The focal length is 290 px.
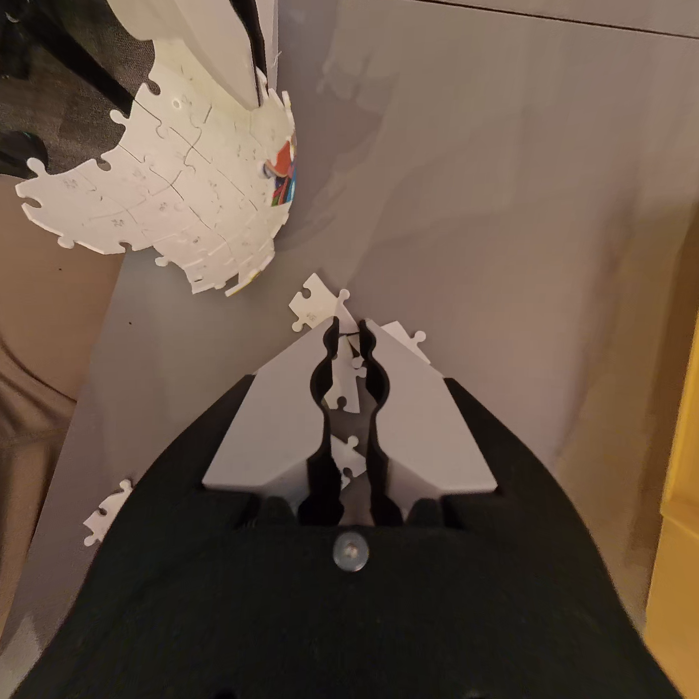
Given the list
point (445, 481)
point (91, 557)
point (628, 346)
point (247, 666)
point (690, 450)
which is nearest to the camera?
point (247, 666)

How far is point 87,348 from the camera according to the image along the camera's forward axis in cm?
27.5

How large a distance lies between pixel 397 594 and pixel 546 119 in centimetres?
19.5

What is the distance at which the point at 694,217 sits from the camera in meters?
0.127

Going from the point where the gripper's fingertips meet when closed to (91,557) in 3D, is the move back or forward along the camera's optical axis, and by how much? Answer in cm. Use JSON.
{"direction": "forward", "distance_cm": 3.5}

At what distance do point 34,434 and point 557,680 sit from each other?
15.20 inches

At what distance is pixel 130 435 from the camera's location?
184 mm

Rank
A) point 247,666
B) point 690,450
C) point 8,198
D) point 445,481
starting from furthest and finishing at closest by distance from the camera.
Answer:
point 8,198 > point 690,450 > point 445,481 > point 247,666

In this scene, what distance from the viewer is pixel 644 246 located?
0.131 meters

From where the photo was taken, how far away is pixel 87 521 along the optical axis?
18.3cm

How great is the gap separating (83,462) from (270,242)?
19.1 cm

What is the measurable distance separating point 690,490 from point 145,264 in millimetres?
275

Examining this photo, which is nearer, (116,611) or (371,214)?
(116,611)

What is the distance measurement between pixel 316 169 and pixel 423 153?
0.190 ft

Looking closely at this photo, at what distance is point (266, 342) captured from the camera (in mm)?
167

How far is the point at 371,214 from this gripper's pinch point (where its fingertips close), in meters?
0.058

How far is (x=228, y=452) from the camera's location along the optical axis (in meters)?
0.070

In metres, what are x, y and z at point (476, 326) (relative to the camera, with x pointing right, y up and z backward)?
(0.062, 0.011, -0.145)

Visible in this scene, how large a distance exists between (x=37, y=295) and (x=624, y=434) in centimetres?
41.3

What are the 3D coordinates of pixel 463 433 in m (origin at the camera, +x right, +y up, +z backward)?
(0.030, -0.022, -0.076)

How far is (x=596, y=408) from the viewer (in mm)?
133

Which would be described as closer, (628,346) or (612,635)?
(612,635)

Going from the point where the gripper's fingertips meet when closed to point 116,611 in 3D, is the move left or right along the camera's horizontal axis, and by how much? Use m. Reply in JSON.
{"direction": "left", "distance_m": 0.037}

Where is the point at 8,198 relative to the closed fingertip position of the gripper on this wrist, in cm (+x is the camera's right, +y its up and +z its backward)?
(-28.7, 11.2, -9.4)

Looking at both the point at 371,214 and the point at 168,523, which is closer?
the point at 168,523

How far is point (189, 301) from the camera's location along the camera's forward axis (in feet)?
0.581

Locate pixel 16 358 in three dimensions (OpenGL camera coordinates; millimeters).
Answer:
(-290, -8, -255)
